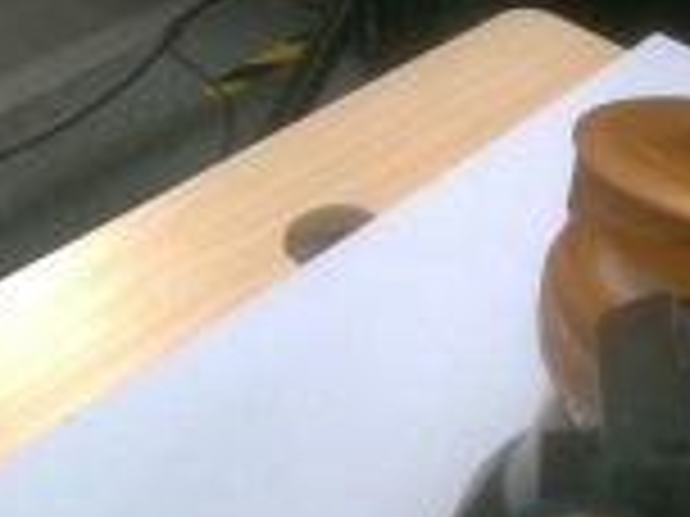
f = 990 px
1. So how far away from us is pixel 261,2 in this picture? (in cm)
196 cm.
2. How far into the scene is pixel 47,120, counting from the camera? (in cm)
170 cm.
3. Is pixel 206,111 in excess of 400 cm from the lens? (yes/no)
No.
